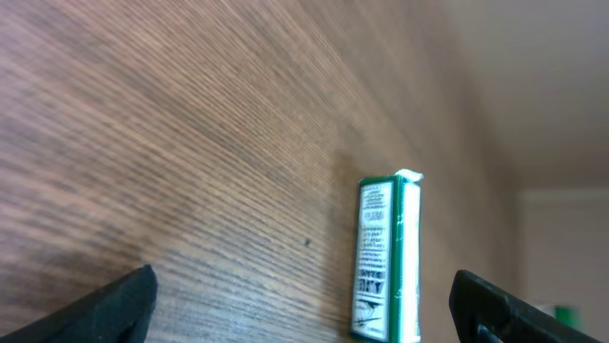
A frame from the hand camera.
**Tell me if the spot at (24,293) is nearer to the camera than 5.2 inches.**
Yes.

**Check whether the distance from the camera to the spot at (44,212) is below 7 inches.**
Yes.

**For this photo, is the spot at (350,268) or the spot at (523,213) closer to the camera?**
spot at (350,268)

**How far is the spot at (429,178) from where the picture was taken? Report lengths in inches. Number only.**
11.6

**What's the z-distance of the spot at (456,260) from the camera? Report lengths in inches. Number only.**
12.7

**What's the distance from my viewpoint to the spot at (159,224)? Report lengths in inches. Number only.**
4.1

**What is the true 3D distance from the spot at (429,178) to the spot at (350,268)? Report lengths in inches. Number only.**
6.0

